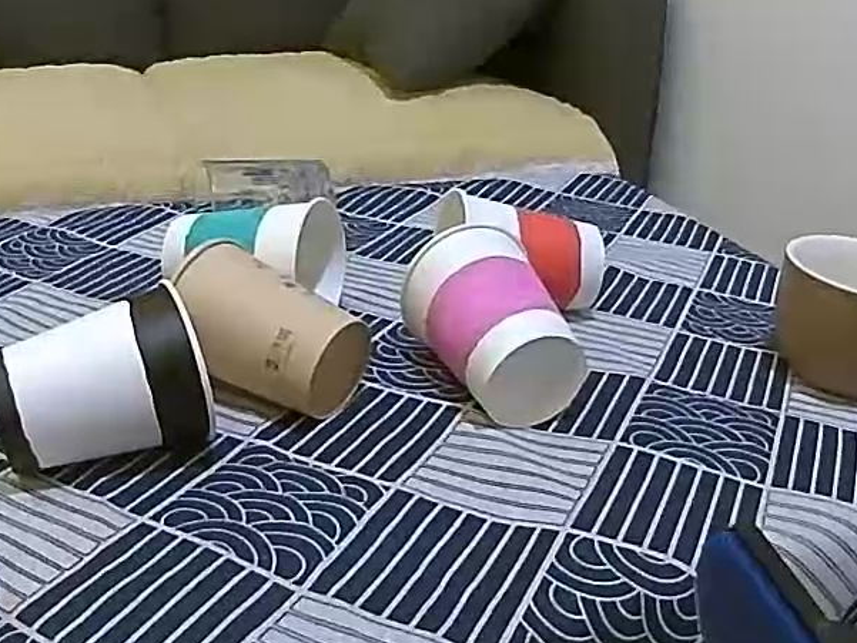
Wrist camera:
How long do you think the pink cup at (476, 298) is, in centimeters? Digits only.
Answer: 10.9
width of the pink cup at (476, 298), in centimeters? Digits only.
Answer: 6.0
